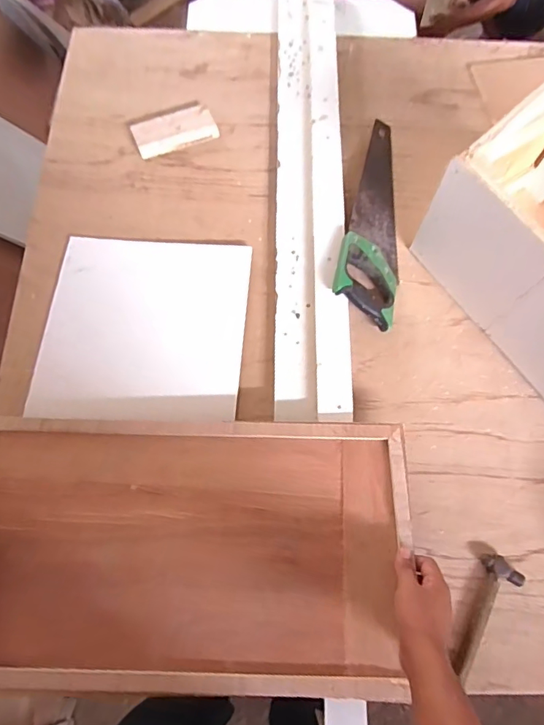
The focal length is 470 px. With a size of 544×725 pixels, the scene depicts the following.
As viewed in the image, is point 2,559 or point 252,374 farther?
point 252,374

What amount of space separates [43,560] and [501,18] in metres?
1.99

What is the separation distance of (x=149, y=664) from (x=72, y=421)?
33.7 cm

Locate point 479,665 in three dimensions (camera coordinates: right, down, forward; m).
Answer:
(0.272, 0.397, 0.615)

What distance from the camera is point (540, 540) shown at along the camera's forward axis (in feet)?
2.21

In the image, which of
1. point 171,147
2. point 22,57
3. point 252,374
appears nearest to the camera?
point 252,374

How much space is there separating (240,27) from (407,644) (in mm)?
1119

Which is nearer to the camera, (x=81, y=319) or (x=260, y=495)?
(x=260, y=495)

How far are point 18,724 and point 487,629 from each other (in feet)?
3.54

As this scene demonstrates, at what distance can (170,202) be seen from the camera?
86.2 cm

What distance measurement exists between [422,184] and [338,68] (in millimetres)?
287

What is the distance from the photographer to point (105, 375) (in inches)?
29.73

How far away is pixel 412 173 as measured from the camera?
0.88 m

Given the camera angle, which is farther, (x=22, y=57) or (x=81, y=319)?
(x=22, y=57)

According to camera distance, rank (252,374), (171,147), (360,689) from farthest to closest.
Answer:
(171,147)
(252,374)
(360,689)

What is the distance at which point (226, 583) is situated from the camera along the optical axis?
0.62 meters

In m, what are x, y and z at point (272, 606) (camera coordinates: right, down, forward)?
(0.001, 0.315, 0.610)

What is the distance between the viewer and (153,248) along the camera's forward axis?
2.674ft

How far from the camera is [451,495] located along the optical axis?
0.70 m

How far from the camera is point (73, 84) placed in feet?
3.02

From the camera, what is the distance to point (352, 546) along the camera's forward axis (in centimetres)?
63.2

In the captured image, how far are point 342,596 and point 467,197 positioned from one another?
0.56 meters

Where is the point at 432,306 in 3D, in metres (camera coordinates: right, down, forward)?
(0.272, -0.095, 0.799)
